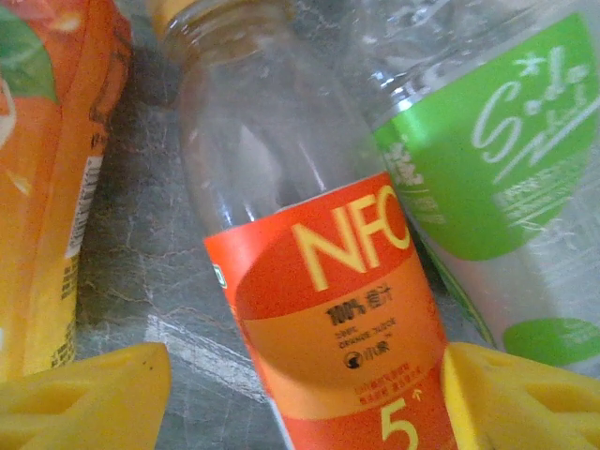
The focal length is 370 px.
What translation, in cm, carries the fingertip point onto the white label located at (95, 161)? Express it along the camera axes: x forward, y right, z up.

(2.2, -6.6, 5.4)

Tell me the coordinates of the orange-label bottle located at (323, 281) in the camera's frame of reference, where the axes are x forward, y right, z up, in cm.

(8.0, 0.4, -1.3)

